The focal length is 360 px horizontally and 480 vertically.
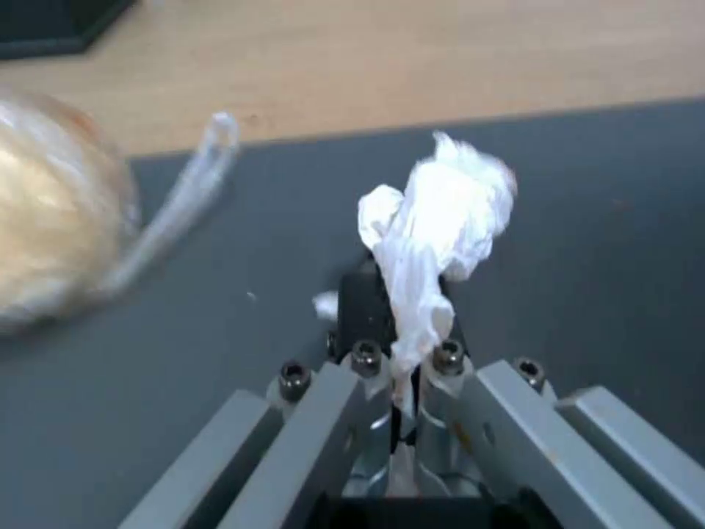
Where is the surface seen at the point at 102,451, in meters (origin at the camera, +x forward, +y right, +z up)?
(0.111, -0.078, -0.044)

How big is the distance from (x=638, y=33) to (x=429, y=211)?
0.267 m

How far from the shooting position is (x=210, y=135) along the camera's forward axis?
216 millimetres

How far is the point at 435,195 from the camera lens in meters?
0.125

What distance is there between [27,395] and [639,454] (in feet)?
0.571

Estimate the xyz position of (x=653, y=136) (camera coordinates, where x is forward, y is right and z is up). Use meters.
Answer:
(0.190, 0.161, 0.051)

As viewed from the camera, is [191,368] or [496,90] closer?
[191,368]

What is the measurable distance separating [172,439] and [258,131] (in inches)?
5.74

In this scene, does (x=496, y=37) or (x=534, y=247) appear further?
(x=496, y=37)

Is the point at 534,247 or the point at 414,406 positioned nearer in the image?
the point at 414,406

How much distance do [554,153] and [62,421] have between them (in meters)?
0.226

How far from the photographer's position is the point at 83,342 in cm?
13.5

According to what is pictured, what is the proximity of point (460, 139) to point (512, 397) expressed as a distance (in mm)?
146

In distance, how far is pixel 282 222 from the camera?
166mm

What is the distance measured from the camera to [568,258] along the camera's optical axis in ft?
0.476

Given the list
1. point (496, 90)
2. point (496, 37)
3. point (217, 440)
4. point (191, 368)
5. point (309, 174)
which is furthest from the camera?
point (496, 37)

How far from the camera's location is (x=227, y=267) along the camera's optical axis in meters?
0.152

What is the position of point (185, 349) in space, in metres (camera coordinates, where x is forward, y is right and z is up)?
(0.131, -0.061, -0.024)

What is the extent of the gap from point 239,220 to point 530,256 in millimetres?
129

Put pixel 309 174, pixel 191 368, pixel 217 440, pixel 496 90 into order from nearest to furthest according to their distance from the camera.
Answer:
pixel 217 440, pixel 191 368, pixel 309 174, pixel 496 90

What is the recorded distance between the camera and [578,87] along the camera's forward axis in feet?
0.743

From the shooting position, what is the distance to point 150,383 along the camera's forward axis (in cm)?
12.4

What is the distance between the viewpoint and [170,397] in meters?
0.120
